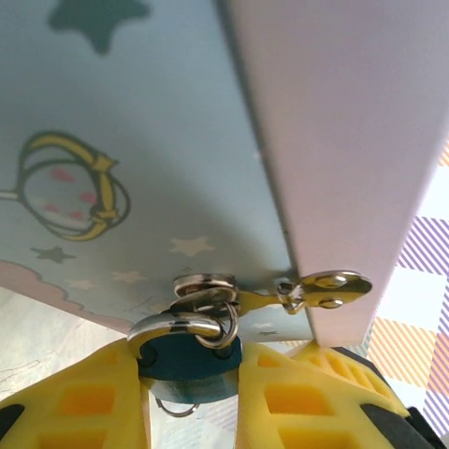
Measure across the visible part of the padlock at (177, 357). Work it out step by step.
Physical span ≈ 2.2 cm
Opposite edges: (139, 361), (240, 353)
Apparent span = √((240 − 139)² + (361 − 353)²) = 101 px
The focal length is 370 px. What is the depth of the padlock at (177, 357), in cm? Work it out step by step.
Distance = focal length × physical span ÷ apparent span = 370 × 2.2 ÷ 101 = 8.1 cm
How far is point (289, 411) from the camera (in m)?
0.063
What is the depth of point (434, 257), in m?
0.579
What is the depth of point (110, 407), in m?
0.064
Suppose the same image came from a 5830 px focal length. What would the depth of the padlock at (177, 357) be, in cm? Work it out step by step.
Distance = focal length × physical span ÷ apparent span = 5830 × 2.2 ÷ 101 = 127.0 cm
